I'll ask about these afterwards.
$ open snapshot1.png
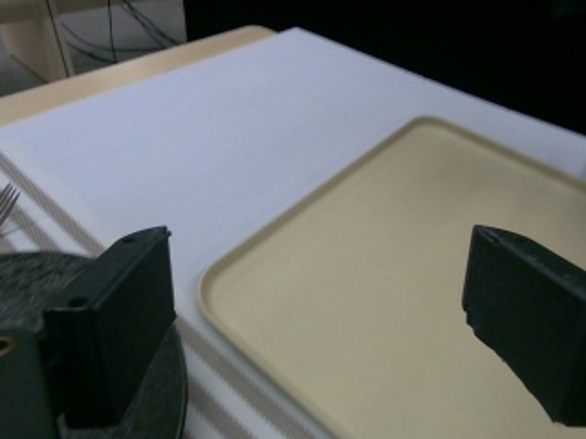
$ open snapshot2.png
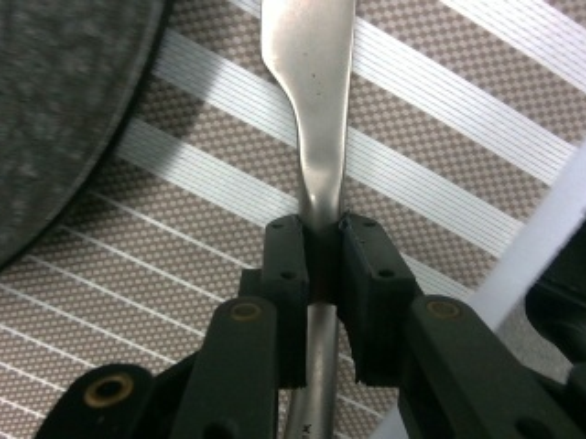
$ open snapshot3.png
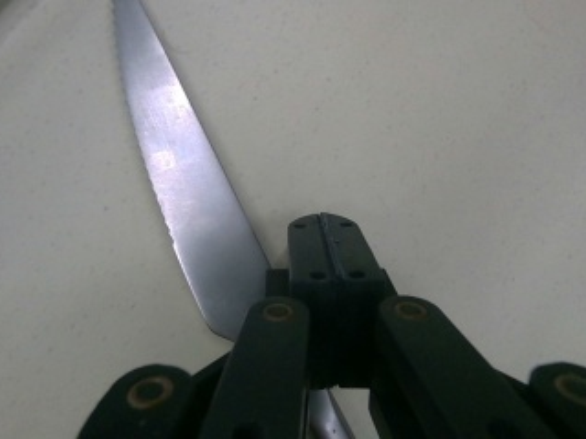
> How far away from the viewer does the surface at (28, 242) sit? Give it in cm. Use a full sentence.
In this image, the depth of the surface at (28, 242) is roughly 10.5 centimetres.
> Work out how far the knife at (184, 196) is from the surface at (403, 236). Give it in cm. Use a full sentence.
A straight line from the knife at (184, 196) to the surface at (403, 236) would be 6.8 centimetres long.
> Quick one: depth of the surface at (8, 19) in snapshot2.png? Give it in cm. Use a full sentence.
From the lens, the surface at (8, 19) in snapshot2.png is about 9.8 centimetres away.
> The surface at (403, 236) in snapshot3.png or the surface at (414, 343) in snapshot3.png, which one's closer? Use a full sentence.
In the comparison between the surface at (414, 343) in snapshot3.png and the surface at (403, 236) in snapshot3.png, the closer to the camera is the surface at (414, 343) in snapshot3.png.
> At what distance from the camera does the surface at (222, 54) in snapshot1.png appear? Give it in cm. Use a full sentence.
The surface at (222, 54) in snapshot1.png lies at roughly 59.6 centimetres from the camera.
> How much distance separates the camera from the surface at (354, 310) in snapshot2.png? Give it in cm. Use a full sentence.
The distance between the lens and the surface at (354, 310) in snapshot2.png is 8.3 centimetres.
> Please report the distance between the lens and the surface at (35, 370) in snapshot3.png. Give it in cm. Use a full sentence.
The surface at (35, 370) in snapshot3.png sits 10.4 centimetres from the camera.
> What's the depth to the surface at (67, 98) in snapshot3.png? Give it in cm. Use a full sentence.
The camera sees the surface at (67, 98) in snapshot3.png at a depth of 10.9 centimetres.
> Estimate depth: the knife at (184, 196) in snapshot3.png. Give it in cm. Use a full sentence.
The range from the camera to the knife at (184, 196) in snapshot3.png is 11.3 centimetres.
